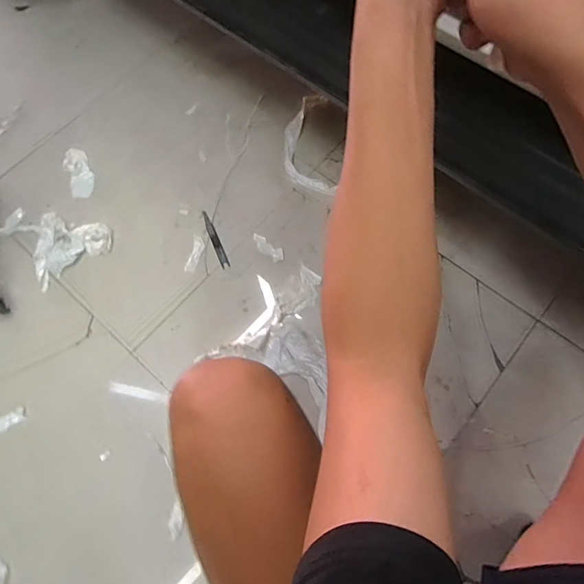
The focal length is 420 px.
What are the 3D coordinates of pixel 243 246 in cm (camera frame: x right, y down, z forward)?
(-11.2, -10.5, 95.9)

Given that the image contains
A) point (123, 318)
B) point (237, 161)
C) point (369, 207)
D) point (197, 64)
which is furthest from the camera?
point (197, 64)

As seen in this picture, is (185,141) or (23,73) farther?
(23,73)

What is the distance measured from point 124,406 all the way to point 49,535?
0.26 metres

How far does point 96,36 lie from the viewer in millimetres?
1212

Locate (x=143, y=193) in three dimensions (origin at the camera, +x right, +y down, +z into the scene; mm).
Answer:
(-368, -244, 1030)

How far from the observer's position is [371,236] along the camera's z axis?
285 mm

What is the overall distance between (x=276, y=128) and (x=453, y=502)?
91.7 cm

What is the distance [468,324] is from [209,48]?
100.7 centimetres

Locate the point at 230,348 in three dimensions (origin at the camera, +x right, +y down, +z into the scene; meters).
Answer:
(-0.125, 0.115, 0.847)

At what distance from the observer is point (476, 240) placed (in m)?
0.92

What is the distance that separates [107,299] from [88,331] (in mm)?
79

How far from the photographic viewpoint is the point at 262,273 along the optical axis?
0.94 metres

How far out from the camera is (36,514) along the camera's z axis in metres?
0.80

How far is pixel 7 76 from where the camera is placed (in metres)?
1.21

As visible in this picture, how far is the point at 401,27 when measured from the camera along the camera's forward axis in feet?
0.88

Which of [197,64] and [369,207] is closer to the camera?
[369,207]

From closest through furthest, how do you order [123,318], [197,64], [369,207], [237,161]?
[369,207] → [123,318] → [237,161] → [197,64]

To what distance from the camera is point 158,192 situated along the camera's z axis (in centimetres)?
102.8

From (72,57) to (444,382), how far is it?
1322mm

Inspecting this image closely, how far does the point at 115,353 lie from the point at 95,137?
57.8cm

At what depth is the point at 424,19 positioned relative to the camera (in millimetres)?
273
